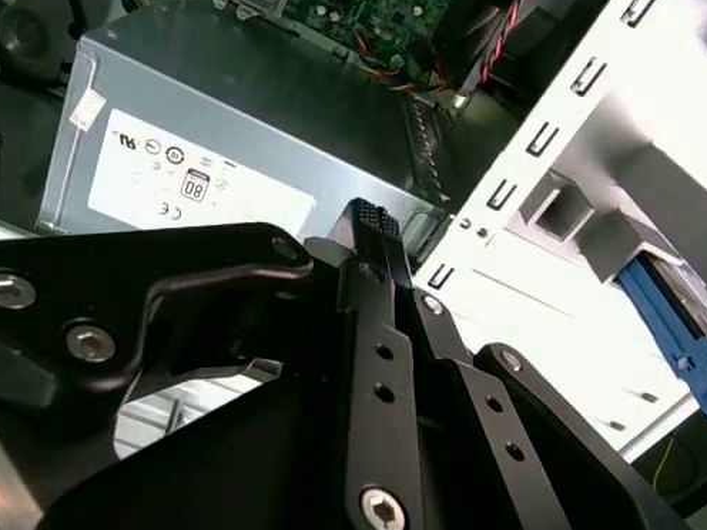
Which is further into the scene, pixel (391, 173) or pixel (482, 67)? Measured from the camera, the farther of pixel (391, 173) and pixel (482, 67) is pixel (391, 173).
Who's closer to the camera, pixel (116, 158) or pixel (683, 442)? Of pixel (116, 158) and pixel (683, 442), the camera is closer to pixel (116, 158).
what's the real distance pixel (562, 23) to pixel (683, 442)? The straight-line distance between pixel (562, 23) and pixel (683, 442) is 1892 millimetres.
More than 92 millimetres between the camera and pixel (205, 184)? yes
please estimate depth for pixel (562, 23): The camera's distance to pixel (562, 23) comes out to 175 millimetres.
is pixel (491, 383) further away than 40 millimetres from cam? yes
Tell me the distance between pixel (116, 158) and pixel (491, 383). The distance of pixel (116, 158) from pixel (491, 383) is about 161 millimetres.
